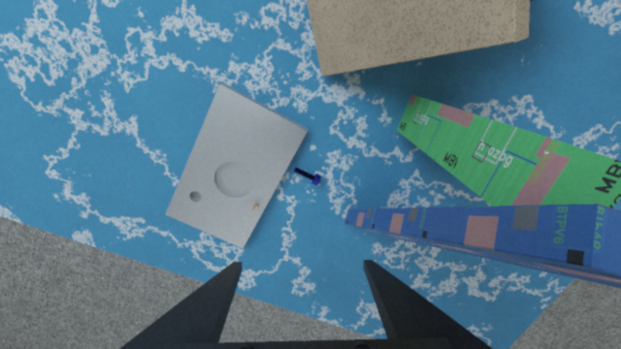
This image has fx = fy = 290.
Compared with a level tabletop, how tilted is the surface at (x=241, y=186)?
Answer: 0°
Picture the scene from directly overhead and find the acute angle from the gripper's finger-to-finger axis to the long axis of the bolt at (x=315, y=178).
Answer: 27°
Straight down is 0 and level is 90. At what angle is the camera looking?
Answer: 21°
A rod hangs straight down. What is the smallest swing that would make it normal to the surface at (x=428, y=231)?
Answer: 90°
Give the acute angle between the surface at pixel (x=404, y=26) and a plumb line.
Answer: 37°
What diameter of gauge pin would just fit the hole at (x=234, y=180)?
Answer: 4 cm
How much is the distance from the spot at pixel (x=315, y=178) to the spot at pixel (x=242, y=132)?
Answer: 8 cm
